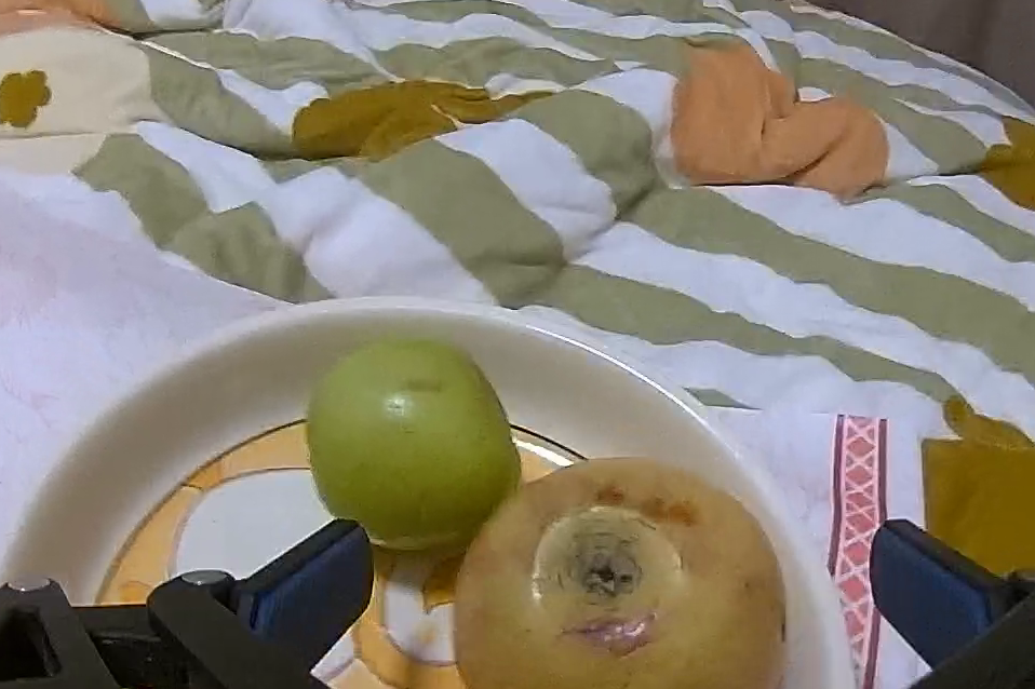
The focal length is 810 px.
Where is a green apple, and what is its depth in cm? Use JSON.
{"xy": [408, 436], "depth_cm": 17.3}
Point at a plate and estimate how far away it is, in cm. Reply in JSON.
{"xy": [192, 475], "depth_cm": 19.6}
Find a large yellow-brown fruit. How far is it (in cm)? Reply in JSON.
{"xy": [618, 597], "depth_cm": 13.8}
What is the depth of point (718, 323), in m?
0.561
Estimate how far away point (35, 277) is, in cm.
24.7
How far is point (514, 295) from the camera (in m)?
0.549
